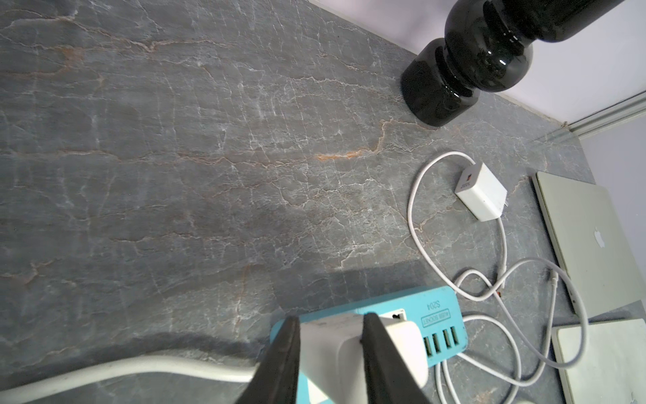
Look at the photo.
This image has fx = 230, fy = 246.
How far forward must the end effector still travel before its fingertips draw level with the blue power strip seen at (433, 314)?

65 mm

Does the blue power strip seen at (433, 314) sit on the left-hand side of the gripper in this picture?

no

